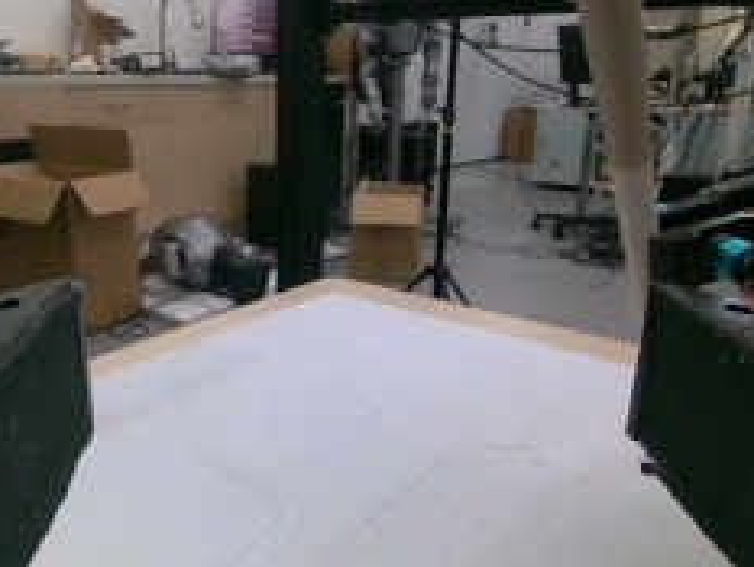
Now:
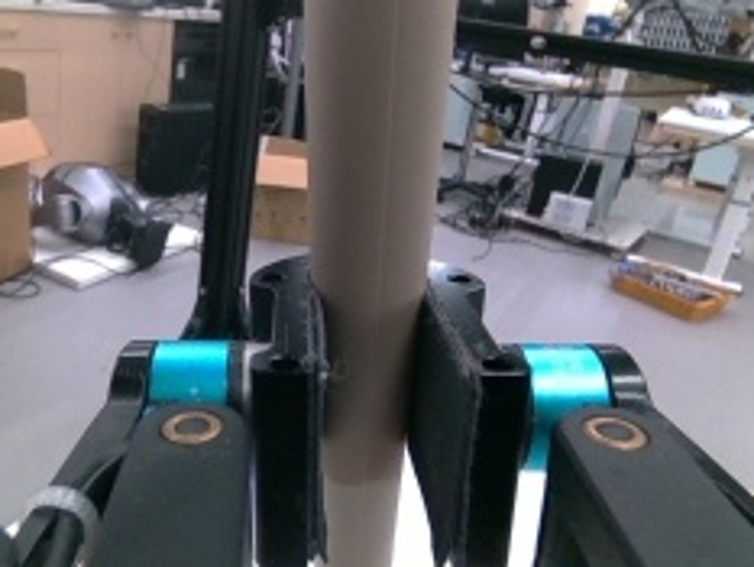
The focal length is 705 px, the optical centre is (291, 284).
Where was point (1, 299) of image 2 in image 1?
[112, 339]
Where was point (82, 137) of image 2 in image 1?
[194, 197]
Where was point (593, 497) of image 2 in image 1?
on the gripper
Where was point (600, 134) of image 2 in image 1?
[730, 147]
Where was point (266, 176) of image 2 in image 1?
[366, 216]
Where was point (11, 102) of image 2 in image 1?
[118, 159]
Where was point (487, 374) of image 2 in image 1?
on the gripper
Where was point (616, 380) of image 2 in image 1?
moved
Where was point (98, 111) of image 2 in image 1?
[208, 173]
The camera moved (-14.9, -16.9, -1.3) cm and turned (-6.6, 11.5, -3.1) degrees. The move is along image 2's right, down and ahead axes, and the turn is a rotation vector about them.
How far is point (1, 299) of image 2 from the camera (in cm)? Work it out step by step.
In image 1: (112, 339)
Lens distortion: small
Without the rotation = (112, 339) rotated by (6.6, -11.5, 3.1) degrees = (-49, 244)
Disparity in y = 244 - 299 = -55 px
Pixels from centre = 244 - 284 = -40 px
Depth = (focal length * move down - pixels from centre * move ahead) / disparity = (705 * (-16.9) - (-40) * (-1.3)) / (-55) = (-11914.5 - 52) / (-55) = -11966.5 / (-55) = 217.6 cm
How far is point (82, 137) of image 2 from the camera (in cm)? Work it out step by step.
In image 1: (194, 197)
Lens distortion: small
Without the rotation = (194, 197) rotated by (6.6, -11.5, 3.1) degrees = (47, 97)
Disparity in y = 97 - 137 = -40 px
Pixels from centre = 97 - 284 = -187 px
Depth = (focal length * move down - pixels from centre * move ahead) / disparity = (705 * (-16.9) - (-187) * (-1.3)) / (-40) = (-11914.5 - 243.1) / (-40) = -12157.6 / (-40) = 303.9 cm
